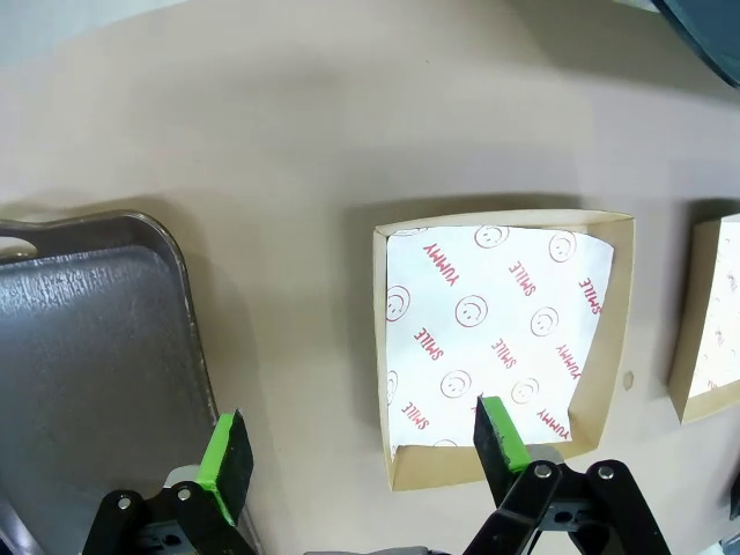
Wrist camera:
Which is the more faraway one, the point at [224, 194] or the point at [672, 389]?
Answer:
The point at [672, 389]
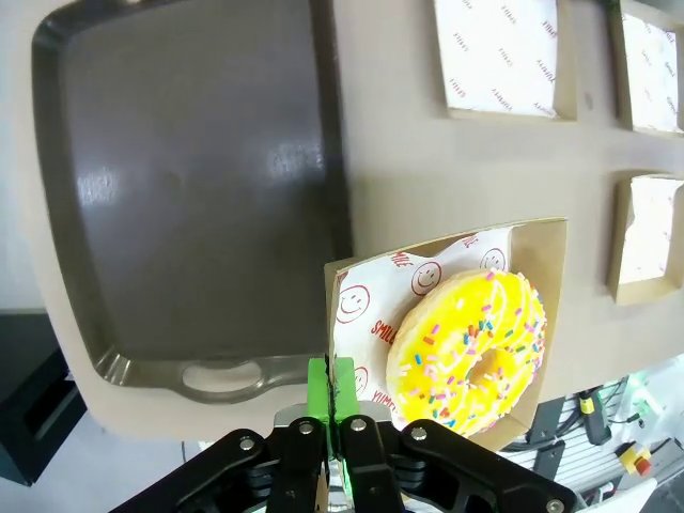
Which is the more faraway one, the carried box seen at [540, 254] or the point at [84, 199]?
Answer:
The point at [84, 199]
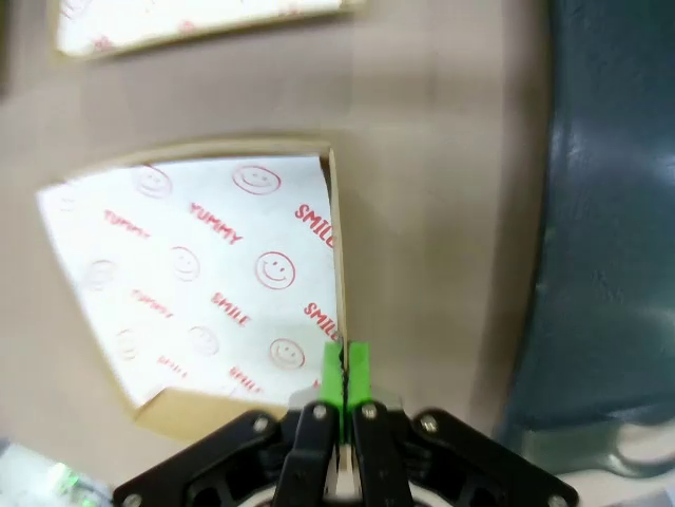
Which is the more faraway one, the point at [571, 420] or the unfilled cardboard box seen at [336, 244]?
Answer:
The point at [571, 420]
